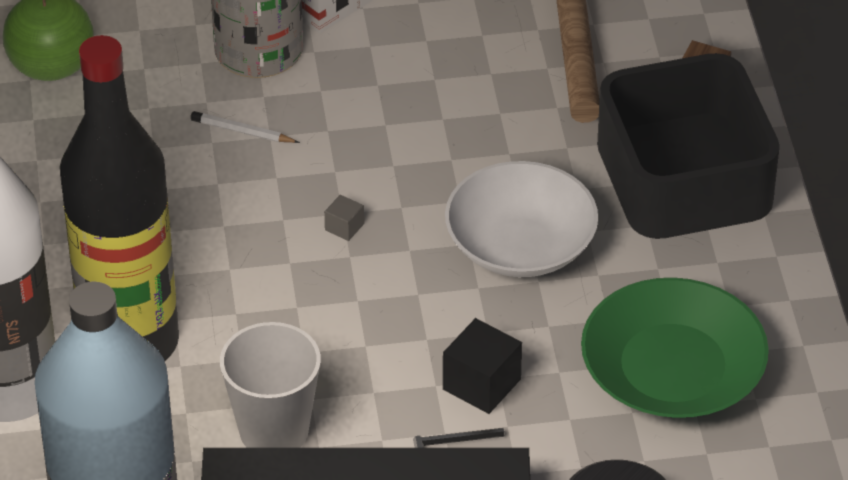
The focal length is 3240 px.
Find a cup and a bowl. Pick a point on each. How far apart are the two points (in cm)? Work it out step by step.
Cup: pixel (271, 383), depth ≈ 241.7 cm
Bowl: pixel (521, 218), depth ≈ 256.2 cm
Offset in the image plane ≈ 22.8 cm
Depth offset = 256.2 − 241.7 = 14.5 cm
Straight-line distance = √(offset in the image plane² + depth offset²) = √(22.8² + 14.5²) = 27.0 cm
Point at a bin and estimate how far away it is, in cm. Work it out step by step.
Pixel: (687, 145)
Edges: (672, 60), (704, 230)
Size in pixels = √((704 − 672)² + (230 − 60)²) = 173 px
True size ≈ 14.5 cm
Depth = focal length × true size / size in pixels = 3240 × 14.5 / 173 = 271.6 cm
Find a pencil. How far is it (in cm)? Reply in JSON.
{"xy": [240, 127], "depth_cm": 262.8}
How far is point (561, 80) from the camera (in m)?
2.676
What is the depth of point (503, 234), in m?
2.550
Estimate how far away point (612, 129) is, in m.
2.558
